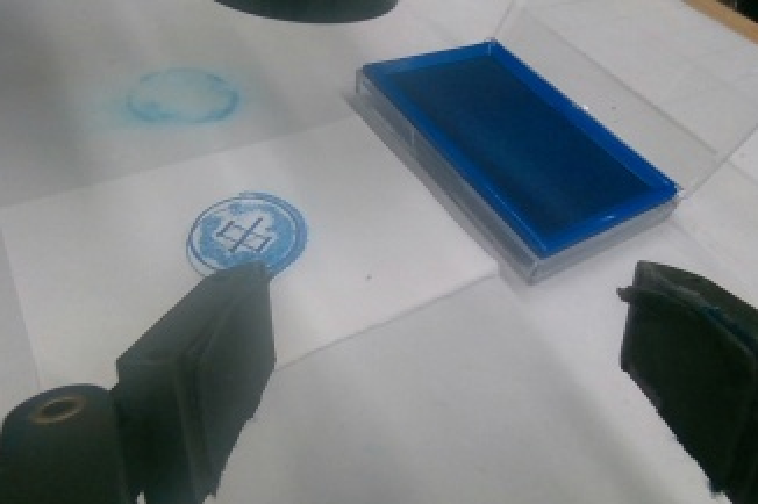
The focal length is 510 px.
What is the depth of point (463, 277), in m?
0.189
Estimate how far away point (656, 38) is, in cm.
35.0
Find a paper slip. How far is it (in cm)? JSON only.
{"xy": [149, 272], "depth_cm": 17.1}
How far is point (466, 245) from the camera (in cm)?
19.9
